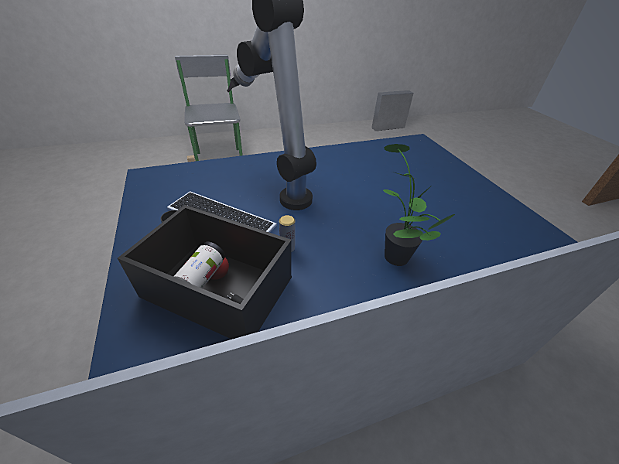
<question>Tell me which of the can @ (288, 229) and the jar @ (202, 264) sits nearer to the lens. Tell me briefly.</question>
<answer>The nearer one is the jar.</answer>
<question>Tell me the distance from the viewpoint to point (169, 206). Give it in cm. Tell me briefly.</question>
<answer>The camera is 121 centimeters from point (169, 206).</answer>
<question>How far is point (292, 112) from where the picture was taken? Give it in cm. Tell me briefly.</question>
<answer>Approximately 104 centimeters.</answer>
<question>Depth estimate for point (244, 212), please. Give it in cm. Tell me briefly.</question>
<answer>It's roughly 121 centimeters from the lens.</answer>
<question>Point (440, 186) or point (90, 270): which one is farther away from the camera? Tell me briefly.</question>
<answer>Point (90, 270), by depth.</answer>
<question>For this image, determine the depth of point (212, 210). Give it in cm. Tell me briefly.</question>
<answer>120 centimeters or so.</answer>
